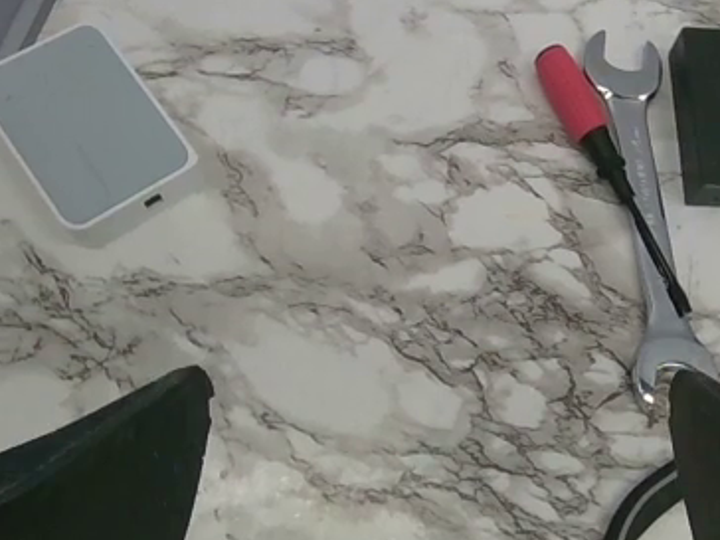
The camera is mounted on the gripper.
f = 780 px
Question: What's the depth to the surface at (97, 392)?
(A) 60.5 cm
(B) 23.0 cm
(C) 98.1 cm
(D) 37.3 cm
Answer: D

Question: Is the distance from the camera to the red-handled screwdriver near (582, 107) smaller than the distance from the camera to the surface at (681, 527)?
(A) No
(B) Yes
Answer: A

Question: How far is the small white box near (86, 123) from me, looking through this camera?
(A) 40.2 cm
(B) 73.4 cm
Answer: A

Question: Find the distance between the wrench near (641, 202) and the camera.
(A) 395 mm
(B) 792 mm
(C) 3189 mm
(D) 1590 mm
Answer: A

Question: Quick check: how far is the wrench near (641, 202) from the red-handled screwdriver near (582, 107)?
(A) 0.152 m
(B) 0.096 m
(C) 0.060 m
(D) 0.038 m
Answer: C

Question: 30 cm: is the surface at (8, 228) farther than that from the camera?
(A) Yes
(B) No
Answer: A

